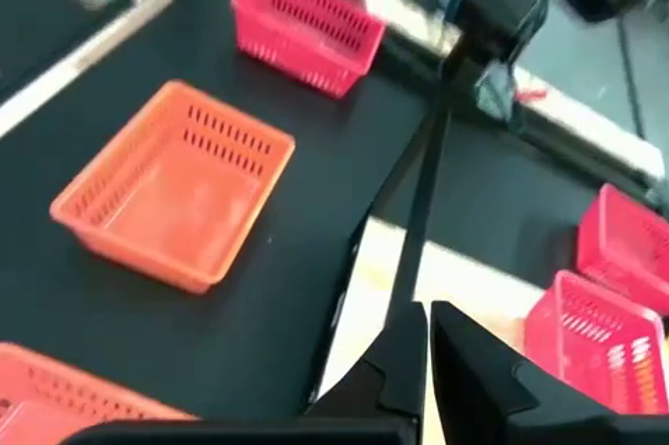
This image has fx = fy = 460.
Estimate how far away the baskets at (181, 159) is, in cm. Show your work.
Real size ≈ 15.8 cm
Endpoints: (124, 265), (215, 99)
Size in pixels = √((215 - 124)² + (265 - 99)²) = 189 px
Depth = focal length · real size / size in pixels = 460 · 15.8 / 189 = 38.5 cm
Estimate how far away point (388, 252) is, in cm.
39.6
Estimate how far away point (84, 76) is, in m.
0.417
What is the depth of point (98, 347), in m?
0.307
